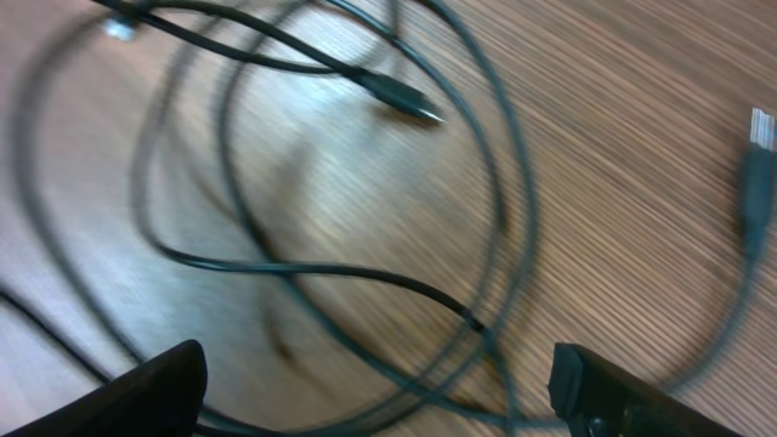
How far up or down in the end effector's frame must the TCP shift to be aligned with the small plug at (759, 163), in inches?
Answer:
The gripper's vertical error to the small plug at (759, 163), expressed in its own frame, is 1.3 in up.
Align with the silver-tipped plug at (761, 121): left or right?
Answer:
Relative to the end effector, the silver-tipped plug at (761, 121) falls on the right.
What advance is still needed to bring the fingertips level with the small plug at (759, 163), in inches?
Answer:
The remaining forward travel before the fingers are even with the small plug at (759, 163) is 2.1 in.
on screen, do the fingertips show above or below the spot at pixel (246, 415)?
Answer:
The fingertips appear above the spot at pixel (246, 415) in the picture.
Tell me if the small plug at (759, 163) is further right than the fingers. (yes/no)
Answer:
yes
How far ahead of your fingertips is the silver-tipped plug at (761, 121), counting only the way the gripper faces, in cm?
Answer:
Only counting the approach direction, the silver-tipped plug at (761, 121) is forward of the fingertip plane by 7.0 cm.
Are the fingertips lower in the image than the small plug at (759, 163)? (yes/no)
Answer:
Yes.
